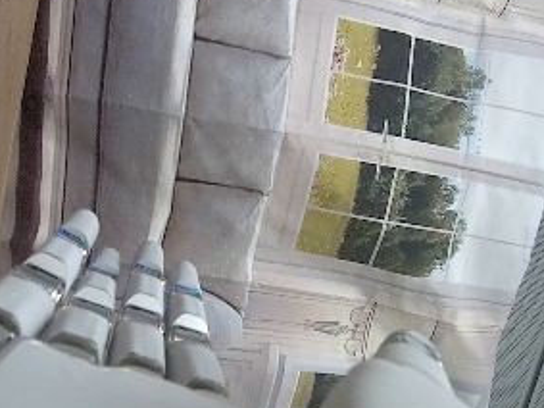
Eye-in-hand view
Q: If I'm looking through this camera, how far away is the surface at <150, 191> in centimeters? A rough figure will do.
A: roughly 65 cm
Q: Camera-to-surface at <298, 378> range in centimeters? A rough figure will do.
A: roughly 71 cm
Q: Find the distance between the surface at <321, 268> and the camera. I need it in centimeters. A rough figure will do.
A: roughly 73 cm
Q: How far into the scene is the surface at <93, 127>, counting from the camera in centimeters? A rough figure will do.
A: roughly 62 cm
Q: How far does the surface at <408, 324> lie from the point of view of this shot in centimeters? A rough figure will do.
A: roughly 76 cm
Q: Estimate the camera's range to the surface at <310, 47>. I need it in centimeters. A rough figure will do.
A: roughly 68 cm
